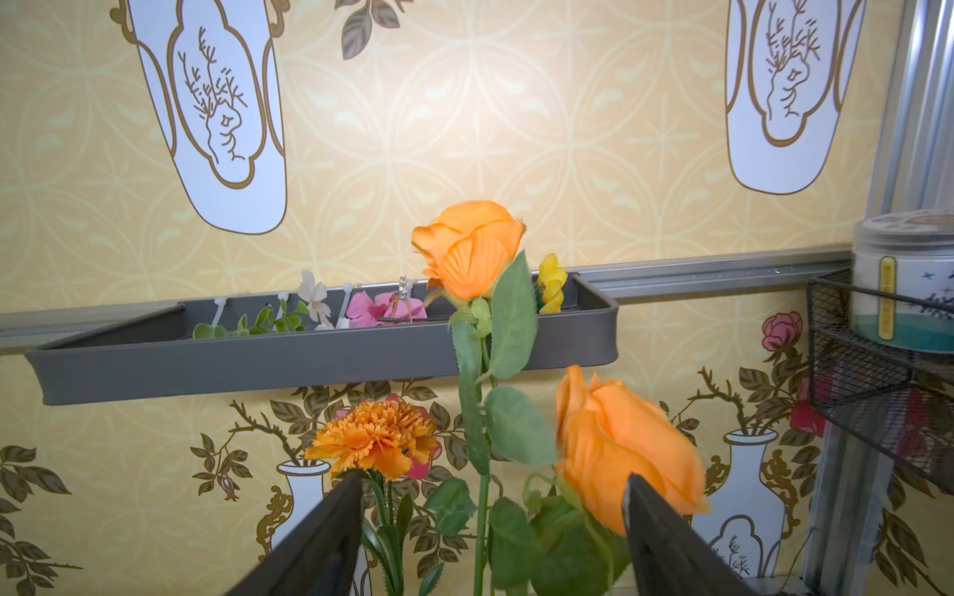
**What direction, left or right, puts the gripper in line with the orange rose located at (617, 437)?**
Right.

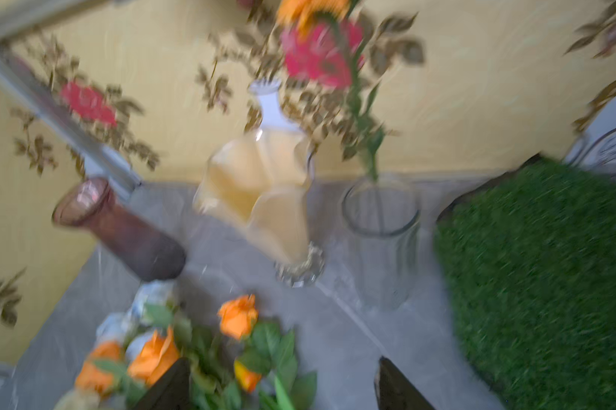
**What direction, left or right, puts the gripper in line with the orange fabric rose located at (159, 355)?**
Left.

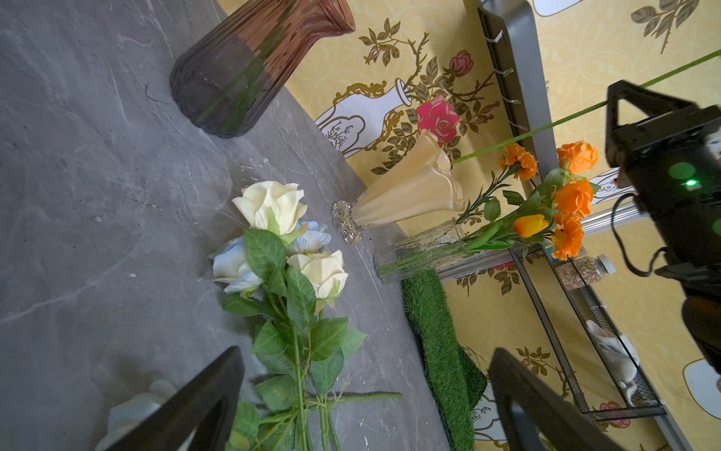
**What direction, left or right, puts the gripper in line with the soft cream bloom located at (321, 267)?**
Left.

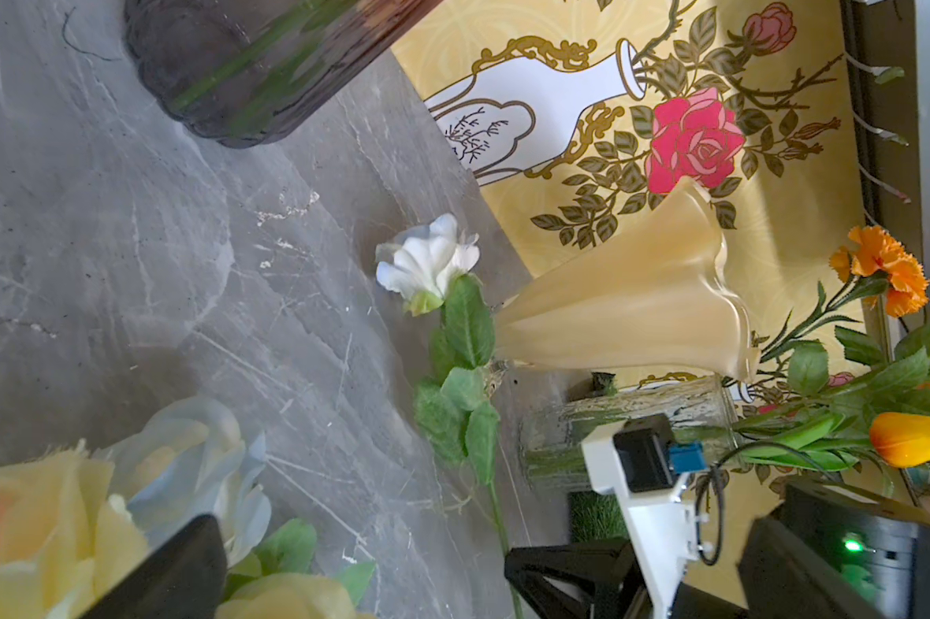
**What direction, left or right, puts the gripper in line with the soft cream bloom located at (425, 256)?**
Left.

